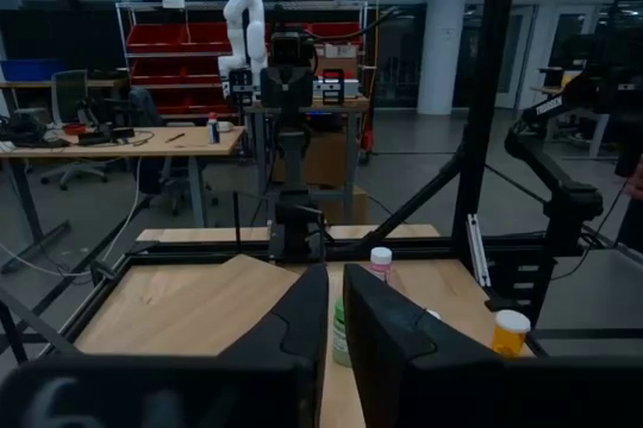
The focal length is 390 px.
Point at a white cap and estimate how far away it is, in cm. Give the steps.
Location: (513, 321)
Endpoints: (495, 321), (529, 321)
Span in pixels = 529 - 495 = 34 px
Real span ≈ 4.7 cm
Depth = focal length × real span / span in pixels = 390 × 4.7 / 34 = 53.9 cm
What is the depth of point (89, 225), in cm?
278.3
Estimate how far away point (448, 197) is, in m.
3.306
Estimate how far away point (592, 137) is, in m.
4.623
